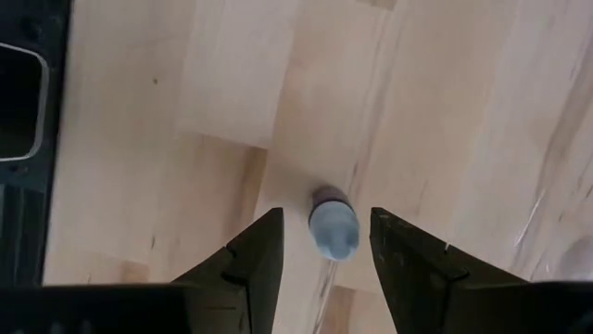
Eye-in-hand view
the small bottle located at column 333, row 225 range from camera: 104 millimetres.
